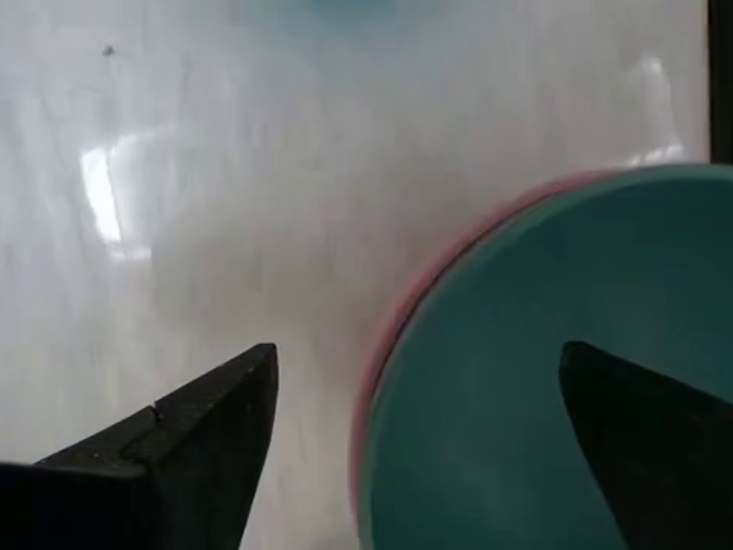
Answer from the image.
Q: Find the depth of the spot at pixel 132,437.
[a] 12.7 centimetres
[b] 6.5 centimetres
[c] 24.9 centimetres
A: [b]
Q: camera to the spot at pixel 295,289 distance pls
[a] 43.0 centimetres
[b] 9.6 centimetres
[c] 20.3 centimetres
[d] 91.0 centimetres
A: [c]
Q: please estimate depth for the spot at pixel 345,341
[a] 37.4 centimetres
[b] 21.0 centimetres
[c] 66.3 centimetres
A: [b]
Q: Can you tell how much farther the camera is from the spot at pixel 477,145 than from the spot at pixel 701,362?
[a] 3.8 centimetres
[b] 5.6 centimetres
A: [a]
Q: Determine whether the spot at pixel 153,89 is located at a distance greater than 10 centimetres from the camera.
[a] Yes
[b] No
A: [a]
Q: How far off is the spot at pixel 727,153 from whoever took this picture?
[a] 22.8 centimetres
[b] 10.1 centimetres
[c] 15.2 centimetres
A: [a]
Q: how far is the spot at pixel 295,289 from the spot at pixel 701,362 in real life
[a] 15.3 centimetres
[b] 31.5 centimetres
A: [a]
